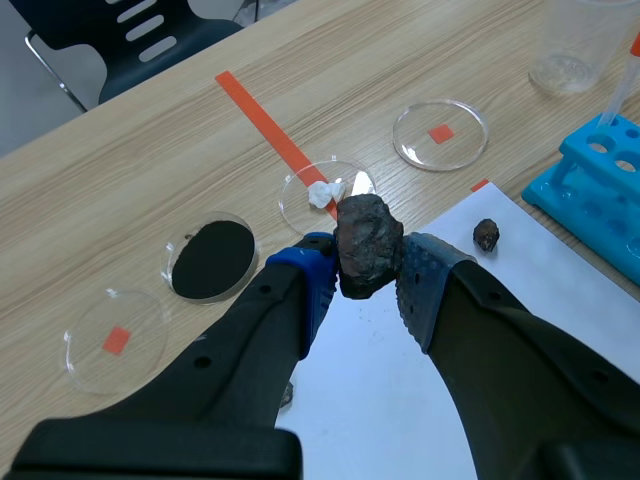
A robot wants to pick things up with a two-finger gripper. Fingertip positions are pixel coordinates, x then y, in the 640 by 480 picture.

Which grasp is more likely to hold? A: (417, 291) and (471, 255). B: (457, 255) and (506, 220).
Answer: B

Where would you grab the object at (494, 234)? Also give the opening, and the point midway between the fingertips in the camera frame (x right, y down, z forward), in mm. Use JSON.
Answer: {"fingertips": [[464, 250], [503, 229]], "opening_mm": 38, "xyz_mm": [131, -6, 319]}

